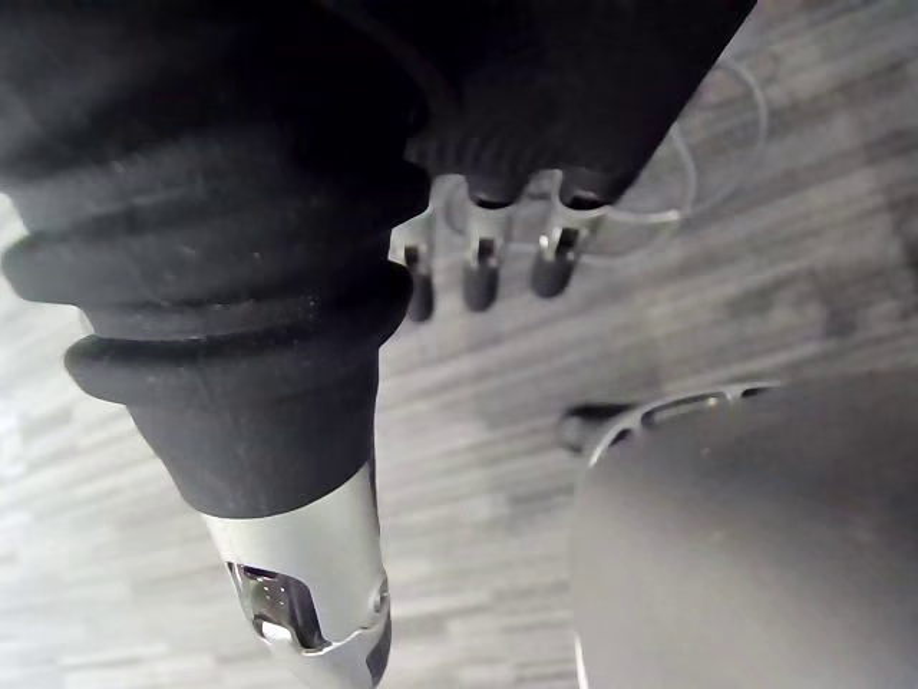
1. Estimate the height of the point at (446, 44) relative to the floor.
It's 52.4 centimetres up.
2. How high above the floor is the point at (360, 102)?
Its height is 53.2 centimetres.
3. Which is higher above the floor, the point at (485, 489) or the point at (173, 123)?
It's the point at (173, 123).
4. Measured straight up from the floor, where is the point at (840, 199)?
It's 0.0 centimetres up.
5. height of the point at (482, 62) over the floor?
Its height is 52.0 centimetres.
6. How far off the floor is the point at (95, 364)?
Its height is 53.8 centimetres.
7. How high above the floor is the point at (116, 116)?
Its height is 54.7 centimetres.
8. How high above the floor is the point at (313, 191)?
Its height is 53.5 centimetres.
